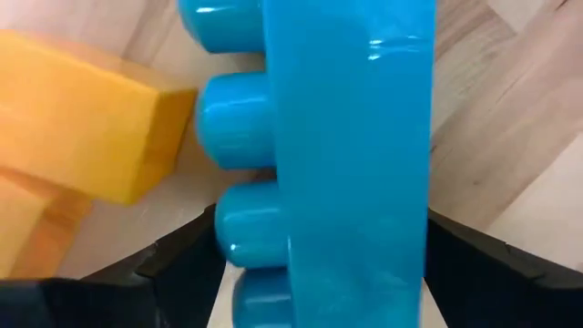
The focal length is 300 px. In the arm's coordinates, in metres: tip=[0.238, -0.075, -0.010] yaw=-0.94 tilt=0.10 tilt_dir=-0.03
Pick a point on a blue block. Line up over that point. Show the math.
Blue block: at (346, 156)
Where the gripper would land: (321, 218)
Error right in the image ~ 0.001 m
Error up in the image ~ 0.032 m
Image right, in the arm's axes = (cos(yaw), sin(yaw)) = (cos(-0.94), sin(-0.94)) = (0.590, -0.808)
Image up, in the arm's axes = (-sin(yaw), cos(yaw)) = (0.808, 0.590)
Move = error right * image right + error up * image up = 0.001 * (0.590, -0.808) + 0.032 * (0.808, 0.590) = (0.026, 0.018) m
Target = tip + move = (0.238, -0.075) + (0.026, 0.018) = (0.264, -0.057) m
Distance to move = sqrt(0.026**2 + 0.018**2) = 0.032 m
Lined up to begin with (within 0.02 m)? 0.032 >= 0.02, so no
